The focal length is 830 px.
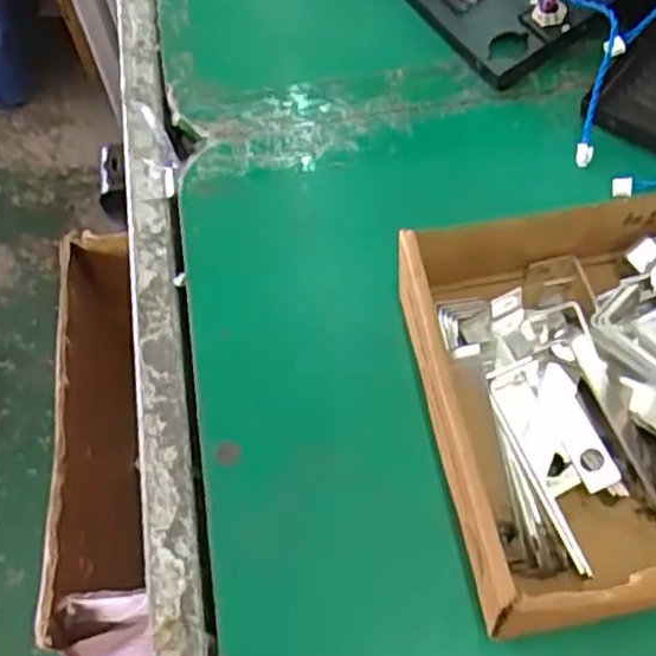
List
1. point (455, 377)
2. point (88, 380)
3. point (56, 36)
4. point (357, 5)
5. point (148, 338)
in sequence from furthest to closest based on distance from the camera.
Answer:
1. point (56, 36)
2. point (88, 380)
3. point (357, 5)
4. point (148, 338)
5. point (455, 377)

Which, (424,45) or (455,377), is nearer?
(455,377)

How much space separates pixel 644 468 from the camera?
13.70 inches

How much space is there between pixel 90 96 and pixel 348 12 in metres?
1.11

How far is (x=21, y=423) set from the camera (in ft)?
4.04

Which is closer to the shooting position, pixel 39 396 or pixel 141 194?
pixel 141 194

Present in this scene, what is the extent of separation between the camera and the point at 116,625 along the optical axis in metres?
0.66

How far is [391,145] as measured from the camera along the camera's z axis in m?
0.48

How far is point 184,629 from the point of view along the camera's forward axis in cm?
34.8

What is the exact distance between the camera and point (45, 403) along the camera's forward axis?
1257mm

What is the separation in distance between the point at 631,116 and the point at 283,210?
0.21m

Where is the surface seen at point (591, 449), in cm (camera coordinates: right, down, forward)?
(11.5, 5.3, 35.1)

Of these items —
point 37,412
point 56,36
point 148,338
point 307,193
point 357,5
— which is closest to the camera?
point 148,338

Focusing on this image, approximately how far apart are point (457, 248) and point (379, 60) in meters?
0.18

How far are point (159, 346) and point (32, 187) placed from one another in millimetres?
1087

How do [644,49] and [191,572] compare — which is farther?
[644,49]

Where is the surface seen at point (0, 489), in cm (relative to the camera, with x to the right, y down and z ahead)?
(-44.6, 22.3, 118.9)

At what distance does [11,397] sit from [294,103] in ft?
2.98

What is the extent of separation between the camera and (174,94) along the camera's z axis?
0.51m

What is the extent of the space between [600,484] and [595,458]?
0.038ft

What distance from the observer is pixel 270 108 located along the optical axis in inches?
19.41

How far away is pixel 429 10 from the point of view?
51.6 cm

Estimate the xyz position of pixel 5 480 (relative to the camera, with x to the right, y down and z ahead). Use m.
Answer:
(-0.440, 0.210, 1.188)
